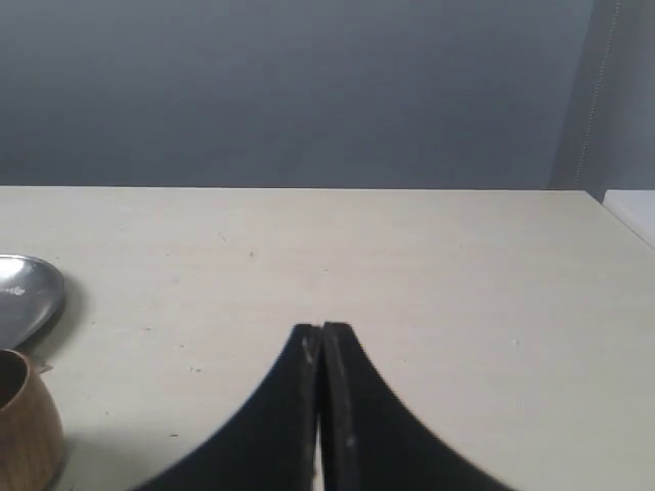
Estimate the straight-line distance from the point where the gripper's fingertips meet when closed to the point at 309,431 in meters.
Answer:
0.05

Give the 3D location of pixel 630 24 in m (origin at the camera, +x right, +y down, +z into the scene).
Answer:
(0.502, -0.331, 0.837)

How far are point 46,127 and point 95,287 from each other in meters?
0.59

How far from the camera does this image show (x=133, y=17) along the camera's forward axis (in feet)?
2.76

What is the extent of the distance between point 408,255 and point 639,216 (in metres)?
0.30

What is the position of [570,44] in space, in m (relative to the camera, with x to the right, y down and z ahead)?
(0.411, -0.304, 0.857)

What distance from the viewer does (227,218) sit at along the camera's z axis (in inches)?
24.24

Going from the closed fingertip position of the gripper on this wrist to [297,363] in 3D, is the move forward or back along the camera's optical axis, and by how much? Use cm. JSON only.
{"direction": "back", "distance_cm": 2.6}

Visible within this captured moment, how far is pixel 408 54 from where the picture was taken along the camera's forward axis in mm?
855

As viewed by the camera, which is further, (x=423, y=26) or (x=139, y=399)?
(x=423, y=26)

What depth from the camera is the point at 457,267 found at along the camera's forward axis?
0.52 meters

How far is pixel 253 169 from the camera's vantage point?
3.143 feet

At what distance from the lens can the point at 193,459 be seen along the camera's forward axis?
0.214ft

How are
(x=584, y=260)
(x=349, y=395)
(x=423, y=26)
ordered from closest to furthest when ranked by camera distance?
(x=349, y=395) < (x=584, y=260) < (x=423, y=26)

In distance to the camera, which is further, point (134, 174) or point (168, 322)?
point (134, 174)

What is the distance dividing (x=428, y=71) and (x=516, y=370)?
60.6 cm

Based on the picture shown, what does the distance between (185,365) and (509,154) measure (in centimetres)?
74.3

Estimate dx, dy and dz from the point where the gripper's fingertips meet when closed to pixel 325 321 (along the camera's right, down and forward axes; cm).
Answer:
(0.0, 5.3, 32.0)

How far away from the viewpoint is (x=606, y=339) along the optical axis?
42.8cm

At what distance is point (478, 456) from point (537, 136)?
733 mm

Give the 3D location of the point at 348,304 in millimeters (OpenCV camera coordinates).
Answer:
(21, 73, 465)

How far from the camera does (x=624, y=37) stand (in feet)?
2.79

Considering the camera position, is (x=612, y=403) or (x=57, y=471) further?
(x=612, y=403)

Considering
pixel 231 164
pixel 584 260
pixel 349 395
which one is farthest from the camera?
pixel 231 164

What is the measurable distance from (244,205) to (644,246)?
0.47 m

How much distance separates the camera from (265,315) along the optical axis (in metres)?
0.45

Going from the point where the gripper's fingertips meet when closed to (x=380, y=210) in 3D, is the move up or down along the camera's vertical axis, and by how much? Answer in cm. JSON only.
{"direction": "up", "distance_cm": 5.1}
